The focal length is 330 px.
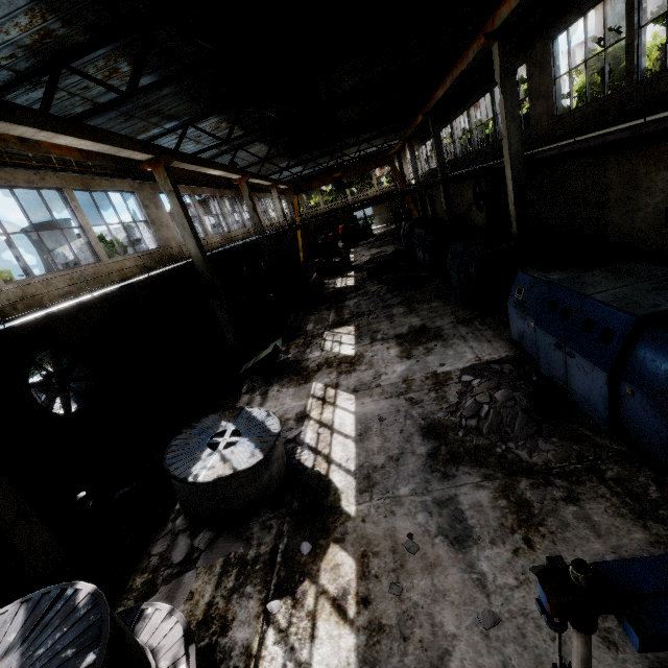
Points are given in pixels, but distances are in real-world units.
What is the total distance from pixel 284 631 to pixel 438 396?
486 centimetres

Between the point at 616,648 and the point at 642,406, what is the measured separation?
277 centimetres

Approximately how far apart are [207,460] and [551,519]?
5121 millimetres

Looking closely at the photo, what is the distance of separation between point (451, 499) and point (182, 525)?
4.49 m

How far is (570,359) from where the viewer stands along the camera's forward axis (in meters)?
5.67

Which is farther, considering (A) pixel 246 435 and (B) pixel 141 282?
(B) pixel 141 282

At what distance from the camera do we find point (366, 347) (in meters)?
10.7

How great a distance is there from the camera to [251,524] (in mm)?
5527

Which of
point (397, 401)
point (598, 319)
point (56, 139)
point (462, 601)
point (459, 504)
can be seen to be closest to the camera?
point (462, 601)

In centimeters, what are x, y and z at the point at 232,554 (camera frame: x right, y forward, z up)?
(-155, 510, -337)

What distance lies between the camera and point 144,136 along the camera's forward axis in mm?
14719

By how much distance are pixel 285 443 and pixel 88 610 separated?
4521 millimetres

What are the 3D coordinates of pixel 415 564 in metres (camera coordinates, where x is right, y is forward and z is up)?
(1.03, 4.19, -2.89)

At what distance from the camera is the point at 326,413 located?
25.8 feet

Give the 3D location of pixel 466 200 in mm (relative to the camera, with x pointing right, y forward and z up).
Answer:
(10519, 26609, 10602)

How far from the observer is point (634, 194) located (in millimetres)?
10602

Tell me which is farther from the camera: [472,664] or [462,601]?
[462,601]

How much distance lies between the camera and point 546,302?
642 cm

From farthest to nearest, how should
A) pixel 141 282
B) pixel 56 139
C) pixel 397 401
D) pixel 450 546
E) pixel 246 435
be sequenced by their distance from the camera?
pixel 141 282
pixel 56 139
pixel 397 401
pixel 246 435
pixel 450 546

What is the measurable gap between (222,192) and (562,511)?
27648 millimetres

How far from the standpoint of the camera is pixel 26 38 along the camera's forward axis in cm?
734

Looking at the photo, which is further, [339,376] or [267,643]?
[339,376]

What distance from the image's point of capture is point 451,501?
484 cm
